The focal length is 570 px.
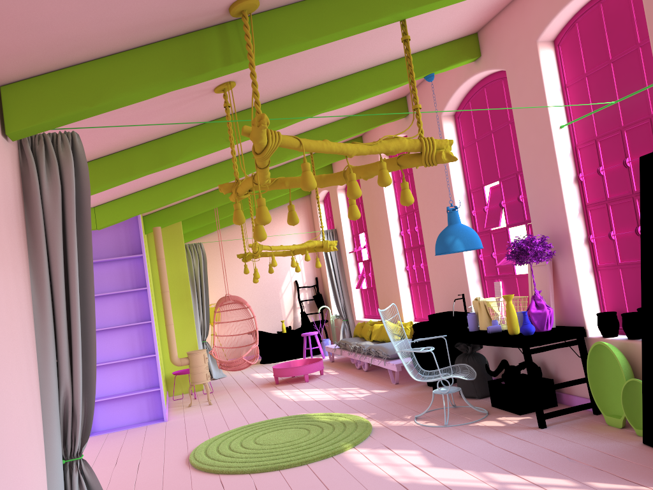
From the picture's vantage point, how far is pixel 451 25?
5.73 metres

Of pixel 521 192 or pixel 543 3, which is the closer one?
pixel 543 3

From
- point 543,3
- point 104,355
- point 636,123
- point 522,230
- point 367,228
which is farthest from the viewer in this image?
point 522,230

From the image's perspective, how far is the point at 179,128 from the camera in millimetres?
5349

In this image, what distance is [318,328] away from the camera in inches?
503

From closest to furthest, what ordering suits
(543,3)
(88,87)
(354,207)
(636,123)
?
1. (88,87)
2. (354,207)
3. (636,123)
4. (543,3)

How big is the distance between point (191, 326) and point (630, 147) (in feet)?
25.1

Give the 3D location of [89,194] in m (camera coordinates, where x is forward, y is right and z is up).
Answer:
(3.55, -1.49, 0.36)

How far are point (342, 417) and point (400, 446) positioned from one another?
52.3 inches

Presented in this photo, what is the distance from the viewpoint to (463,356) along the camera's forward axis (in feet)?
21.9

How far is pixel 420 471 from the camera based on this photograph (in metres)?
4.44

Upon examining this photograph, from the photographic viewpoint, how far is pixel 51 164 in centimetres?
352

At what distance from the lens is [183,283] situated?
1017cm

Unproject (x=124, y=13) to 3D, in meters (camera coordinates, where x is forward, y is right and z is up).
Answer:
(2.98, -1.07, 1.25)

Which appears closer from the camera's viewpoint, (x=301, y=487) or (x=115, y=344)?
(x=301, y=487)

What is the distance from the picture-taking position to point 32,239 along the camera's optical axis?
3453 mm

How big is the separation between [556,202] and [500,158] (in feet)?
4.34

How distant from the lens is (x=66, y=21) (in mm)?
2832

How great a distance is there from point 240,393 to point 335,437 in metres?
3.88

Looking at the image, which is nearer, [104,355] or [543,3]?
[543,3]

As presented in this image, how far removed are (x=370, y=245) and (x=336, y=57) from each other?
224 inches

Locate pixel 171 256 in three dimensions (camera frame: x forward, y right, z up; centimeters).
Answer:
(1017, -278, -9)

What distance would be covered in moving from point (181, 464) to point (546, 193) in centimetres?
452
